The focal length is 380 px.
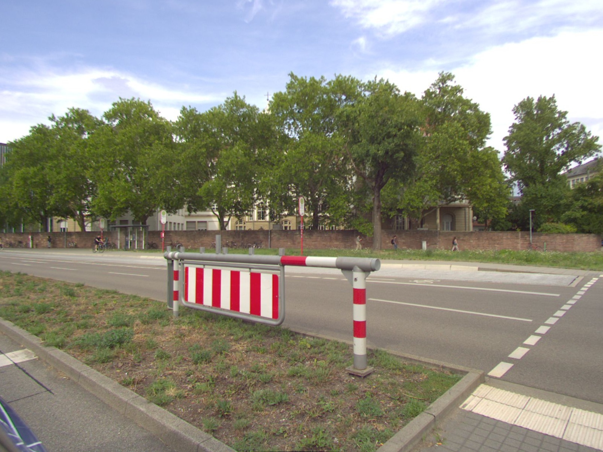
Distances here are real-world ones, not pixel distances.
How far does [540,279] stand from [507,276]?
1.08 meters

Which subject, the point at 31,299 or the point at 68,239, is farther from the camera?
the point at 68,239

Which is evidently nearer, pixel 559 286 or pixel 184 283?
pixel 559 286

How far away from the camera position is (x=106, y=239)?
46.2 meters

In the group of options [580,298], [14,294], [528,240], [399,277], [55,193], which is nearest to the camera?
[580,298]

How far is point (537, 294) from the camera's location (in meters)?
8.15

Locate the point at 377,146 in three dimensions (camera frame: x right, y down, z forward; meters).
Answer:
(4.51, -4.58, 22.35)

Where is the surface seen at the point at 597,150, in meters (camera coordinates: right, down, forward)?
(41.94, -10.37, 53.31)

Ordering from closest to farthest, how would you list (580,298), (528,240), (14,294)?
(580,298)
(14,294)
(528,240)

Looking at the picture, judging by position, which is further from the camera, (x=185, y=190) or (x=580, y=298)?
(x=185, y=190)

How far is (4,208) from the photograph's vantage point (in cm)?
5004

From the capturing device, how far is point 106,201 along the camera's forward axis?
4004 centimetres

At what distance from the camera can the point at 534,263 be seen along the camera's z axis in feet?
50.4

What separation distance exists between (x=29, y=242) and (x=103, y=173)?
24.4 metres

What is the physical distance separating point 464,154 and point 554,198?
27.0 meters

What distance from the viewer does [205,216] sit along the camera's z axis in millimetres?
76573

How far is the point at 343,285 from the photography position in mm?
9755

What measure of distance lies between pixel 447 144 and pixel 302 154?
45.6 feet

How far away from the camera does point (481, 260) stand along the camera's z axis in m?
17.0

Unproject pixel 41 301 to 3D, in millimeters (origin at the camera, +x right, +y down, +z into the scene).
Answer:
(-5102, 1446, 7381)

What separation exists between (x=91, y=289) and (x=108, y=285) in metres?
1.18

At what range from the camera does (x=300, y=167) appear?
3553 centimetres

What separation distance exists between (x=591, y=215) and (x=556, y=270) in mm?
44073
